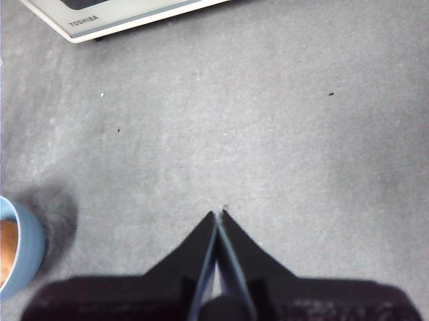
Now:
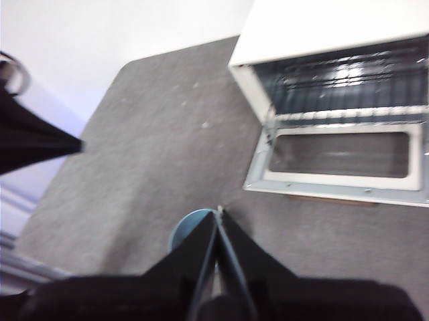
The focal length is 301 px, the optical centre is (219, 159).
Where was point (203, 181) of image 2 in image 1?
[3, 150]
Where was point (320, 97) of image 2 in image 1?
out of view
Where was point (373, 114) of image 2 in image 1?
out of view
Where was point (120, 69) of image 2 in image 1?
out of view
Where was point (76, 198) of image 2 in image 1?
out of view
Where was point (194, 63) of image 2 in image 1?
out of view
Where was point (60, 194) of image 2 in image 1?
out of view
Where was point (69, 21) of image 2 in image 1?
out of view
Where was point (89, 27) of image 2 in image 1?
out of view
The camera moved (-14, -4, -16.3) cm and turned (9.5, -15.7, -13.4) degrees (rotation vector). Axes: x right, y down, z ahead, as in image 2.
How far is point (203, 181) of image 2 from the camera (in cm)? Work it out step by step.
In image 1: (3, 150)
Lens distortion: small
With the camera's turn undone = (3, 150) rotated by (-9.5, 15.7, 13.4) degrees = (111, 163)
Shift in x = 111 - 203 = -92 px
Pixels from centre = 111 - 219 = -108 px
Depth = (focal length * move right - pixels from centre * move ahead) / shift = (301 * (-14) - (-108) * (-16.3)) / (-92) = (-4214 - 1760.4) / (-92) = -5974.4 / (-92) = 64.9 cm
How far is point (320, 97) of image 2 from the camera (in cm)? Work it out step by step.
In image 1: out of view, so can't triangulate
Estimated depth ~ 59.9 cm
